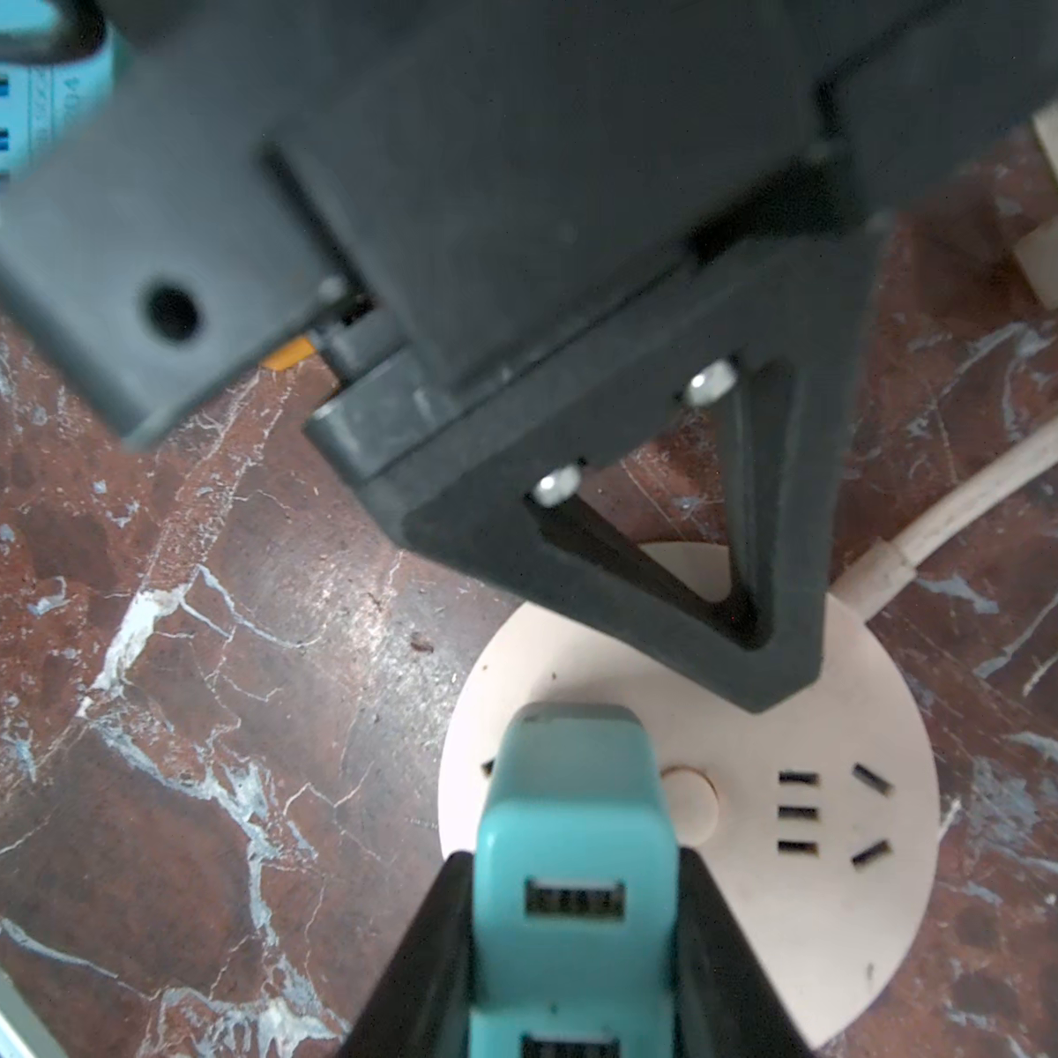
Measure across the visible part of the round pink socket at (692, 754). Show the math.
Actual size: about 9.9 cm
Edge pixels: (485, 647), (934, 878)
Size in pixels = sqrt((934 - 485)^2 + (878 - 647)^2) = 505 px
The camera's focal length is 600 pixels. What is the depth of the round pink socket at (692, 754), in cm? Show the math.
Depth = focal length * actual size / size in pixels = 600 * 9.9 / 505 = 11.8 cm
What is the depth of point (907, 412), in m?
0.142
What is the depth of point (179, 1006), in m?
0.182
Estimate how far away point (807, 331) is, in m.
0.067
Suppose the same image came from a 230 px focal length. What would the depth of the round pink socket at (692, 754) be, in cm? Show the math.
Depth = focal length * actual size / size in pixels = 230 * 9.9 / 505 = 4.5 cm
